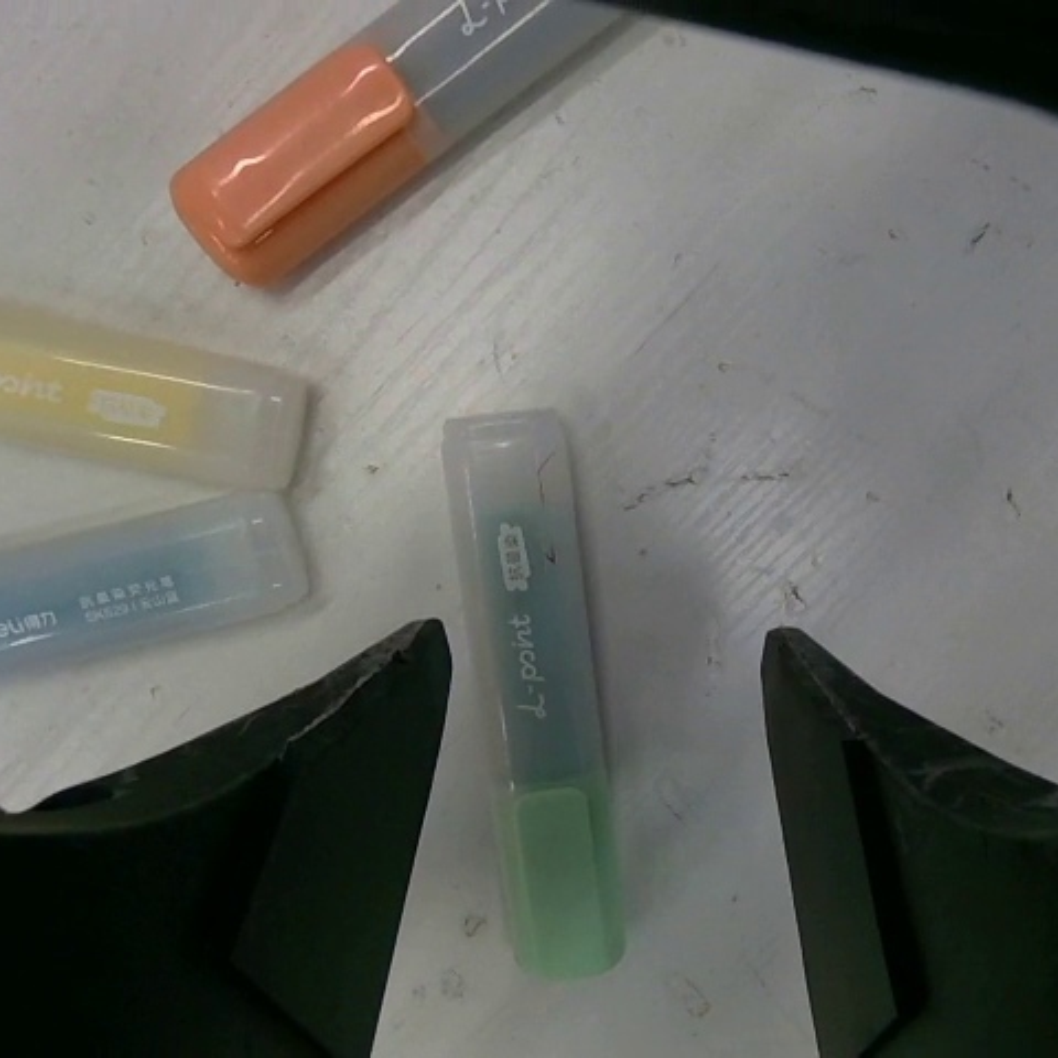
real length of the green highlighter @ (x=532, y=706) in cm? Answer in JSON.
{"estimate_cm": 11.6}
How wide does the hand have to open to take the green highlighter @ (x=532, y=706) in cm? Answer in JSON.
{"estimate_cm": 2.1}
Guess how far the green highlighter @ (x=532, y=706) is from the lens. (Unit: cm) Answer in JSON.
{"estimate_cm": 17.0}
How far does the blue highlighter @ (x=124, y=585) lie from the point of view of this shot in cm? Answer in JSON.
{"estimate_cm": 15.8}
